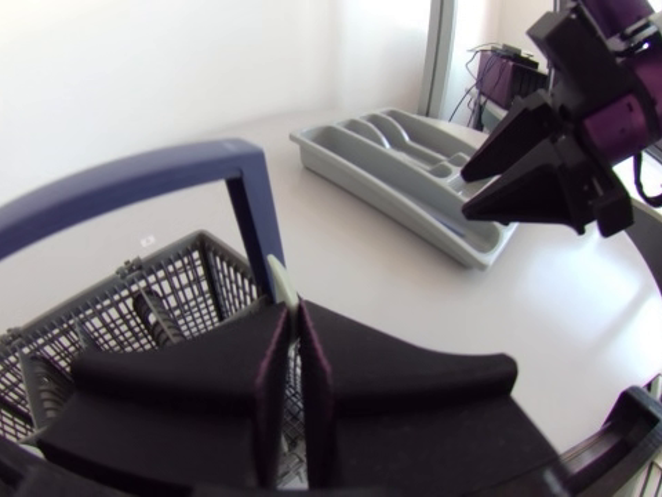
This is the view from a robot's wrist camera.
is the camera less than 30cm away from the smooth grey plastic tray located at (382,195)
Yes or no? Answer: No.
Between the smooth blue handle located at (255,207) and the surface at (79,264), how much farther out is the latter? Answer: The extra depth of the surface at (79,264) over the smooth blue handle located at (255,207) is 21.0cm.
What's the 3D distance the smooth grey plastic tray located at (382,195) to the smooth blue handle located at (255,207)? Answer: The distance of the smooth grey plastic tray located at (382,195) from the smooth blue handle located at (255,207) is about 31.4cm.
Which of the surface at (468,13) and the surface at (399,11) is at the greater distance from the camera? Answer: Between the surface at (468,13) and the surface at (399,11), the more distant from the lens is the surface at (468,13).
